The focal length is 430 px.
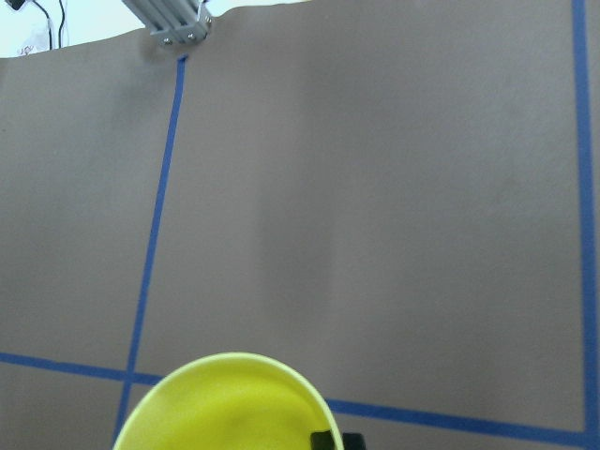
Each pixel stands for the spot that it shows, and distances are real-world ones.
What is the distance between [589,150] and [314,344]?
0.292 metres

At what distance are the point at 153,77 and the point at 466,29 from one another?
0.362 m

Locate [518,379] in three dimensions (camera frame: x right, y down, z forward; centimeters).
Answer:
(16.9, 12.0, 33.3)

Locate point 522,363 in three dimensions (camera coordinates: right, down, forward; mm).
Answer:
(173, 109, 336)

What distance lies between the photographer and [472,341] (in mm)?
350

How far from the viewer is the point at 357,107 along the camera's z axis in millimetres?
446

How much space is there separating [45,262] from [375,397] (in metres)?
0.384

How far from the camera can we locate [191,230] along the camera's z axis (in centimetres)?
45.0

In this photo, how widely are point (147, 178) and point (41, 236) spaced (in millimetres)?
144

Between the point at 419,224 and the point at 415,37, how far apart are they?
0.677 feet

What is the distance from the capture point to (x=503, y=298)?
35.4 centimetres

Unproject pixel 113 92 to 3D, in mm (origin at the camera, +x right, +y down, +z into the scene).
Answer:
(-234, -164, 542)

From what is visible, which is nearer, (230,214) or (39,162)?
(230,214)

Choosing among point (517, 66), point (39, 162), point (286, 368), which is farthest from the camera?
point (39, 162)

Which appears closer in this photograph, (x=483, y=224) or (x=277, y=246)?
(x=483, y=224)

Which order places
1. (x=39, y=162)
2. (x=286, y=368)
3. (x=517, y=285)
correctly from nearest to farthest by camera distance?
(x=286, y=368)
(x=517, y=285)
(x=39, y=162)

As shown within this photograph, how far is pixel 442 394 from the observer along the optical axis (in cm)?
34.3

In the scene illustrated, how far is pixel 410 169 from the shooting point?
41.1 cm

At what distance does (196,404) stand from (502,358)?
0.830 ft

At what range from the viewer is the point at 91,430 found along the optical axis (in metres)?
0.407

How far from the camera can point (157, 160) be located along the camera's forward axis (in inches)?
19.31

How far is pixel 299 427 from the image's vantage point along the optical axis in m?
0.204

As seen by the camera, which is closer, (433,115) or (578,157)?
(578,157)
